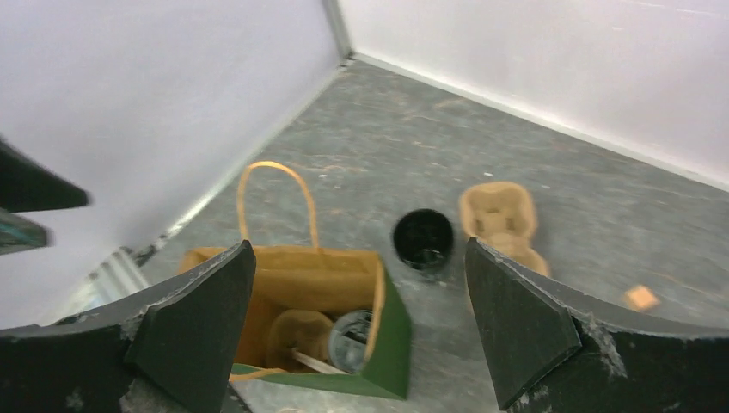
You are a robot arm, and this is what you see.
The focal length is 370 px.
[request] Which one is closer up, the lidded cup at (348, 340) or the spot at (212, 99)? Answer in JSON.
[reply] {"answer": "lidded cup at (348, 340)"}
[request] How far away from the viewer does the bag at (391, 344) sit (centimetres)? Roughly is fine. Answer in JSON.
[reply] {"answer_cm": 41}
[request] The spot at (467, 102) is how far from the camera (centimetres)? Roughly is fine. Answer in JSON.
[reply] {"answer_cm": 78}
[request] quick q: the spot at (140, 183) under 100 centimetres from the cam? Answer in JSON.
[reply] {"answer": true}
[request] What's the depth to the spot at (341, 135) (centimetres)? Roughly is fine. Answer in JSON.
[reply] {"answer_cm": 82}
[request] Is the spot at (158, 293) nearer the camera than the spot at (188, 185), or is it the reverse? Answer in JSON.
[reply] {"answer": "spot at (158, 293)"}
